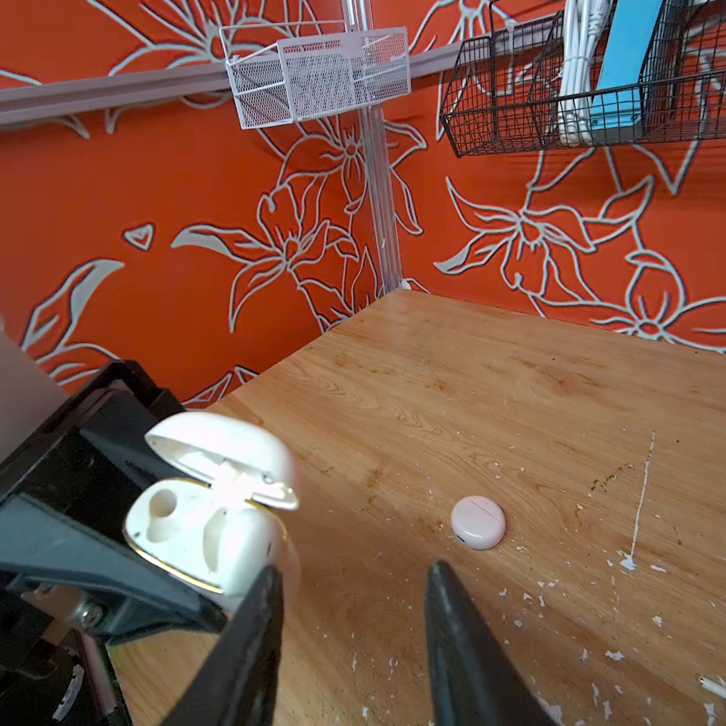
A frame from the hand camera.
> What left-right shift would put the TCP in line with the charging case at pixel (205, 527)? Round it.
Roughly 4 centimeters to the left.
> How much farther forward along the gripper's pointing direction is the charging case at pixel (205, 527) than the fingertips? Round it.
2 centimeters in the pointing direction.
